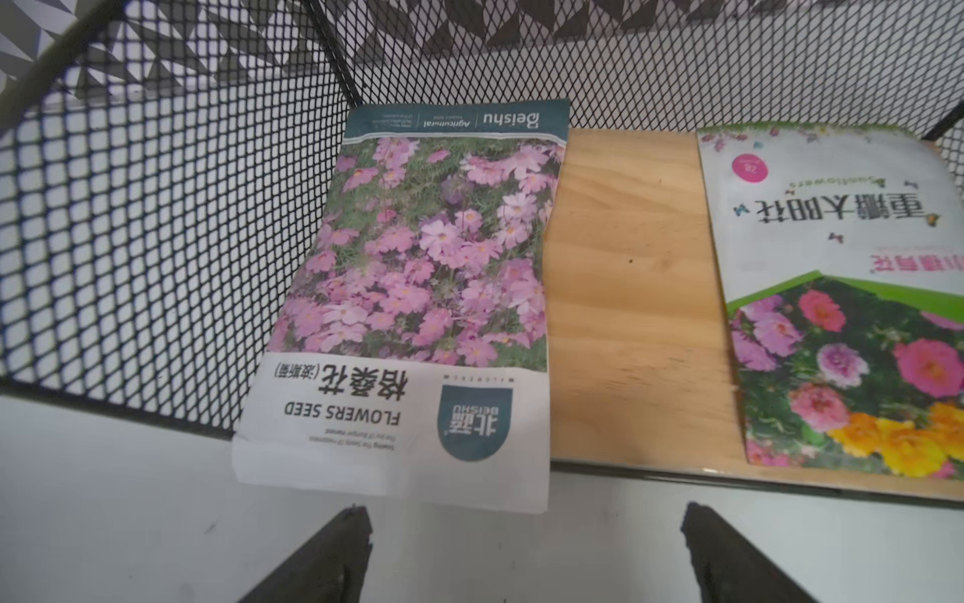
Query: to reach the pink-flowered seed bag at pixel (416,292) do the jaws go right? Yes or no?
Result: no
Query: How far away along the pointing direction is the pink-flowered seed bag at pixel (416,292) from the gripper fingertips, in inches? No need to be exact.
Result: 3 inches
